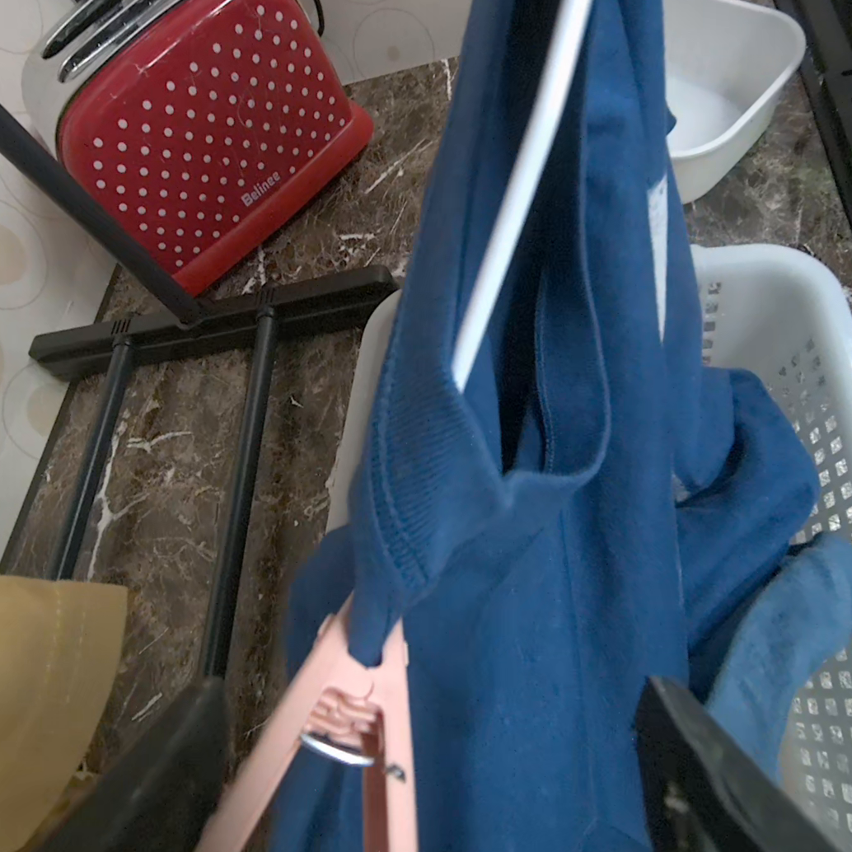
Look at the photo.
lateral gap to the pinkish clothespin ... 2 cm to the left
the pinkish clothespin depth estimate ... 10 cm
